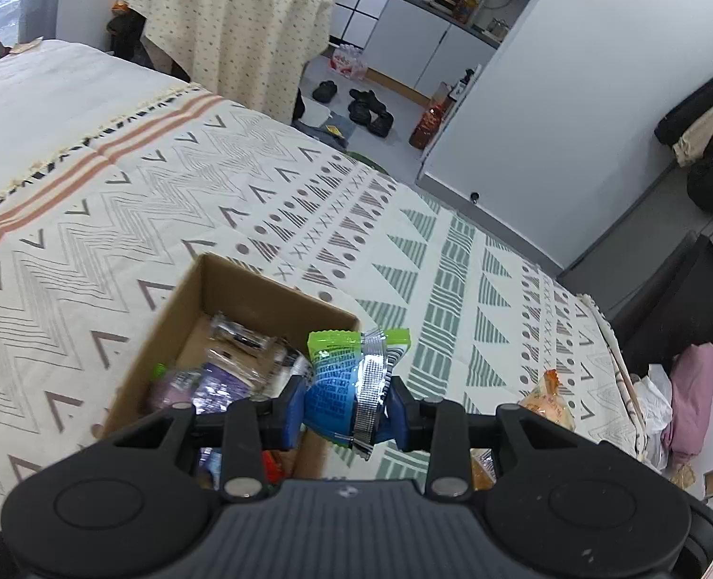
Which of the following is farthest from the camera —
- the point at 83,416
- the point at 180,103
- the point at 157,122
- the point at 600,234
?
the point at 600,234

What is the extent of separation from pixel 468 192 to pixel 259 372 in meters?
1.535

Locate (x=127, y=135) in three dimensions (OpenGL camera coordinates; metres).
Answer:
(-0.393, 0.272, -0.473)

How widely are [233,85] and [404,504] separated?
3.112ft

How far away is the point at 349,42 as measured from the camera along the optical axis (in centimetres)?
256.9

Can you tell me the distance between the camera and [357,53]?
2.146 m

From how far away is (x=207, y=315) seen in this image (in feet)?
1.113

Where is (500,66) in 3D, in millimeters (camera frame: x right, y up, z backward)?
(603, 930, -1167)

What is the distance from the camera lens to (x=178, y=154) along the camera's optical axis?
493mm

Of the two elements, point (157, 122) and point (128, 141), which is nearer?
point (128, 141)

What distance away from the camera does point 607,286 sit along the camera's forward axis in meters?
1.279

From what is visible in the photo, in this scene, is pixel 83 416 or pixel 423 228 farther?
pixel 423 228

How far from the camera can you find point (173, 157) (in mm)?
484

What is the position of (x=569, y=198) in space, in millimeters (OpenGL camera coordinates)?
(1003, 430, -1400)

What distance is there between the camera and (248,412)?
8.9 centimetres

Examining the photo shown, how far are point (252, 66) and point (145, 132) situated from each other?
37.3cm

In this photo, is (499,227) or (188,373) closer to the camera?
(188,373)

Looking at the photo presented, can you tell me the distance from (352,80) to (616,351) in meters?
2.310

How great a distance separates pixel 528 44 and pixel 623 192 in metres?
0.790

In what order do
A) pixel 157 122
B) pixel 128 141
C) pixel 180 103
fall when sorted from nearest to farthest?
pixel 128 141 < pixel 157 122 < pixel 180 103

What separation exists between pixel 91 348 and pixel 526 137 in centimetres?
162.6

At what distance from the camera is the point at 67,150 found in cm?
39.8

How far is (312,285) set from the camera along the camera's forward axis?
1.420 feet
